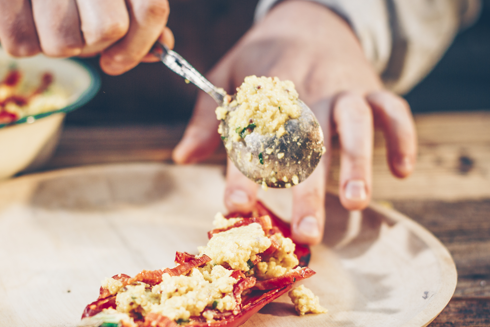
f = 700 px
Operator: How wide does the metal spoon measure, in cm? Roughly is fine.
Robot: 5 cm.
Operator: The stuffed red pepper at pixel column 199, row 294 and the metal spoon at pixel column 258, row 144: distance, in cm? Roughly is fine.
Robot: 9 cm.
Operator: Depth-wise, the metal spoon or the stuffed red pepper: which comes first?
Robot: The stuffed red pepper.
